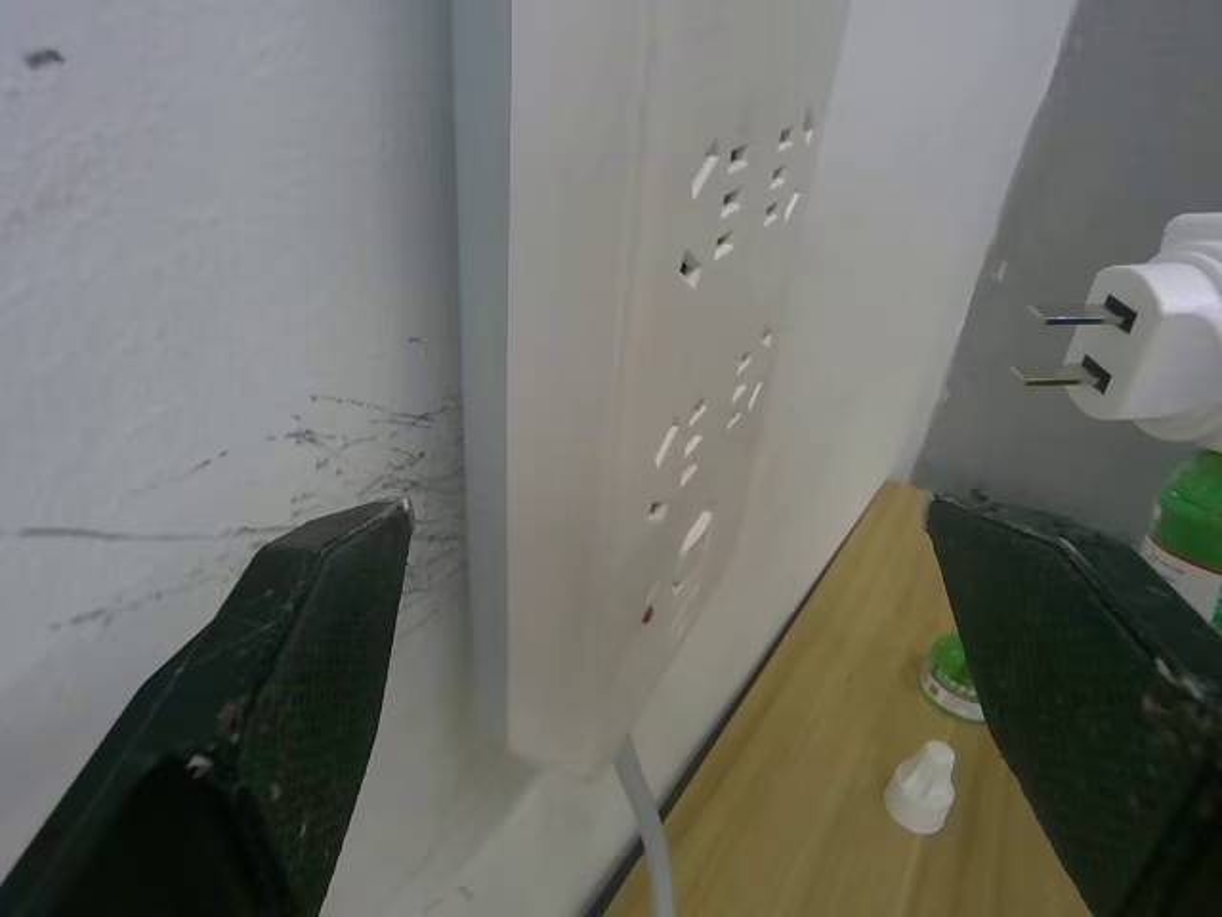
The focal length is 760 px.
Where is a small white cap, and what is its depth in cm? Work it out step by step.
Position in the image: (919, 789)
Edge pixels: (904, 828), (945, 744)
Span in the image = sqrt((945 - 904)^2 + (828 - 744)^2) = 93 px
Actual span: about 4.1 cm
Depth = focal length * actual span / span in the image = 760 * 4.1 / 93 = 33.5 cm
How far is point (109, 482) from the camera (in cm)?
8.0
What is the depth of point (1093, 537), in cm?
7.7
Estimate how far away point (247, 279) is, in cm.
8.5
